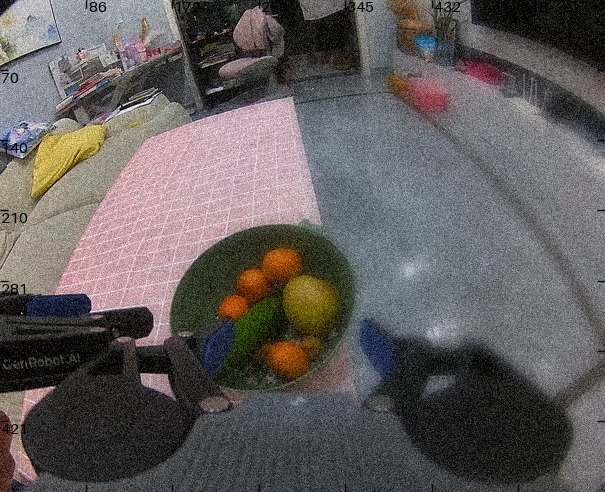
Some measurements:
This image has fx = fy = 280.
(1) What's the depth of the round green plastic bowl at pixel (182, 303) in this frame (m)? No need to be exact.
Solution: 0.29 meters.
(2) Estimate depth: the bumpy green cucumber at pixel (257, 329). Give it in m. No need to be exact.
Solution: 0.28 meters.
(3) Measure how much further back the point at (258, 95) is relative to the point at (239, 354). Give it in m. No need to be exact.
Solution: 1.87 meters.
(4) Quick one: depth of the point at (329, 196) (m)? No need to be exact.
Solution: 1.16 meters.
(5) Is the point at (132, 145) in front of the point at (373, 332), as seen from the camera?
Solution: No.
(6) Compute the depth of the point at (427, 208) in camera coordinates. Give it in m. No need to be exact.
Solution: 1.01 meters.
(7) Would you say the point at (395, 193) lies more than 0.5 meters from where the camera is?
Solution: Yes.
